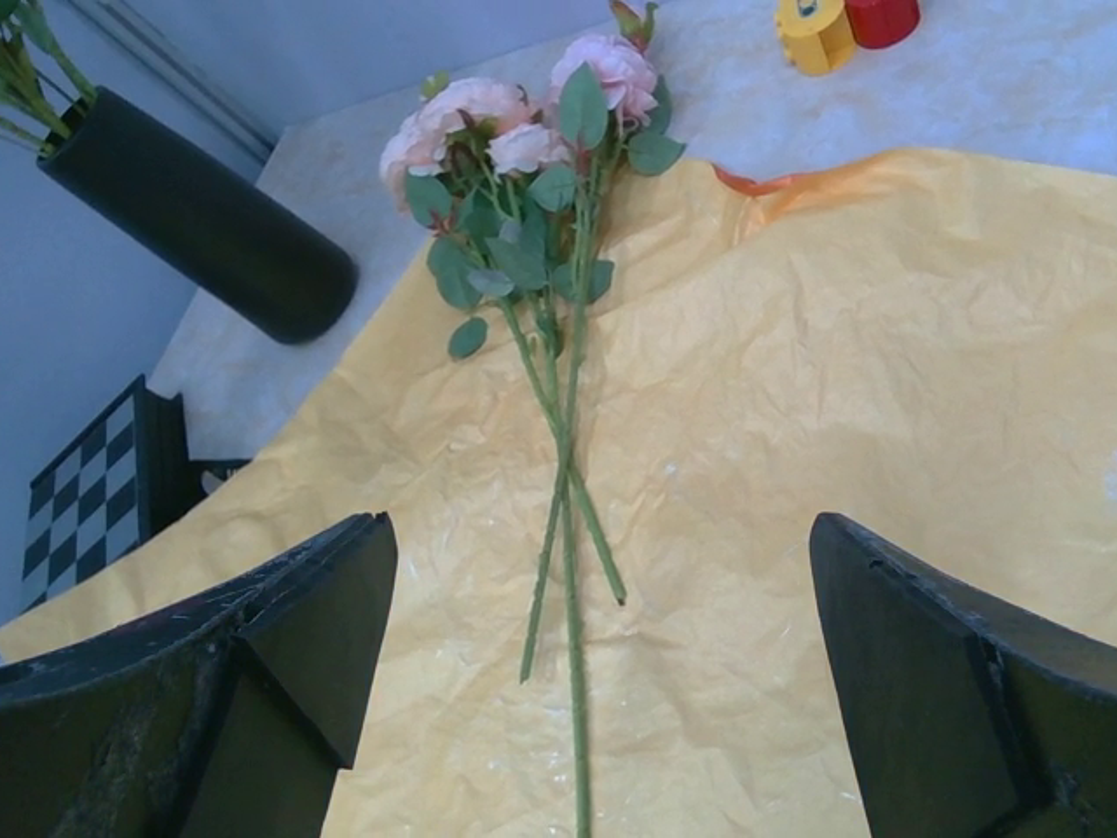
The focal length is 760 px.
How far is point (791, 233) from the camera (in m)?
0.391
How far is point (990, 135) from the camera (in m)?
0.390
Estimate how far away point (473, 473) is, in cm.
45.8
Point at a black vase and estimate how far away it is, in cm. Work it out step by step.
Pixel: (232, 240)
Edges: (169, 262), (233, 173)
Apparent span = √((233 − 169)² + (262 − 173)²) = 110 px
Real span ≈ 8.1 cm
Distance from the camera = focal length × real span / apparent span = 760 × 8.1 / 110 = 56.0 cm
